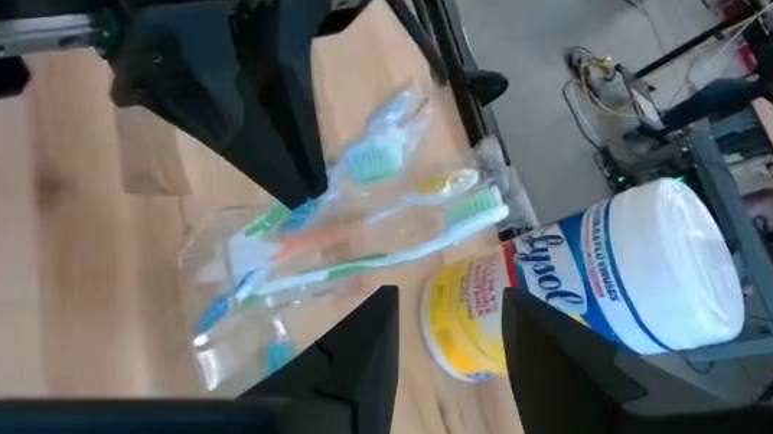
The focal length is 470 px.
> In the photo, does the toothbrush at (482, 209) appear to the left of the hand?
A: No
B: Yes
A
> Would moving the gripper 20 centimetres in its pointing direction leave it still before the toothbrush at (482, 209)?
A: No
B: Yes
A
